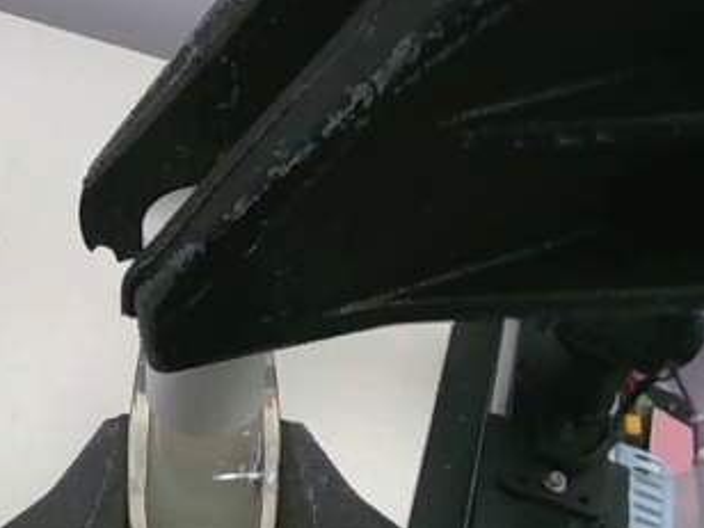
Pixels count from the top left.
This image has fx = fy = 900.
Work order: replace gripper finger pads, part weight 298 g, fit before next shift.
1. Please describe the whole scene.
Large, worn black parts reach across the view from the upper right, above a pale whitish cylindrical object with clear strips on both sides near the bottom. Behind them is a plain off-white surface with a dark edge. At the lower right there is a black mount with a bolt, and beyond it some colourful items, including pink, orange and light blue ones.
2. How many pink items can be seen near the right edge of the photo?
Just one
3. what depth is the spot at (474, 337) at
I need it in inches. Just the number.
27.1
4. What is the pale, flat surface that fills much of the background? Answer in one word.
Table
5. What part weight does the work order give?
298 g
